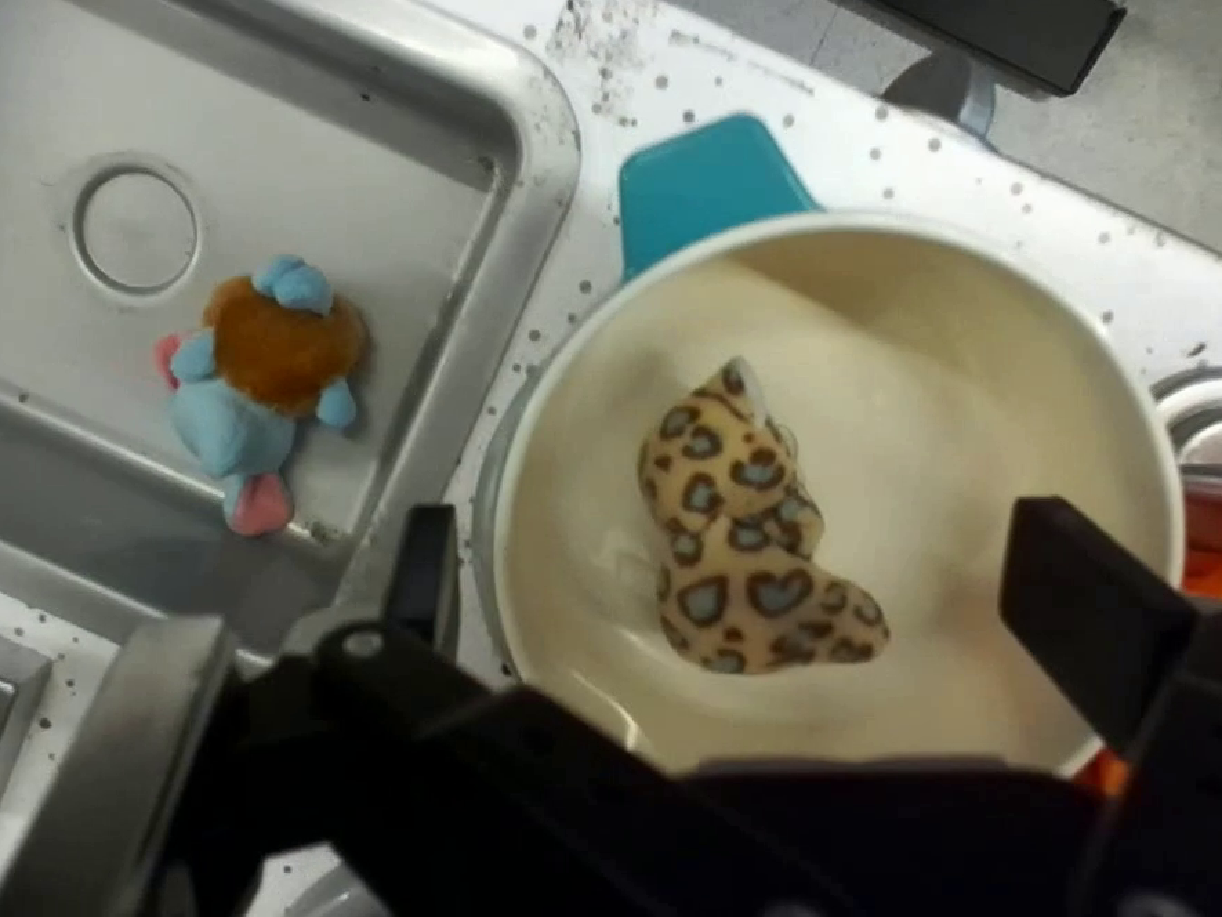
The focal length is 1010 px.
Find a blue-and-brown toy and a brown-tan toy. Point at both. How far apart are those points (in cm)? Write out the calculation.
Blue-and-brown toy: at (256, 369), depth ~ 29.8 cm
Brown-tan toy: at (760, 615), depth ~ 22.3 cm
Difference across the image ~ 14.6 cm
Depth difference = 29.8 - 22.3 = 7.5 cm
Straight-line distance = sqrt(difference across the image**2 + depth difference**2) = sqrt(14.6**2 + 7.5**2) = 16.4 cm
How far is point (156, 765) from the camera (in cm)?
9.3
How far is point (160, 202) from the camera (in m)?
0.325
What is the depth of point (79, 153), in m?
0.324
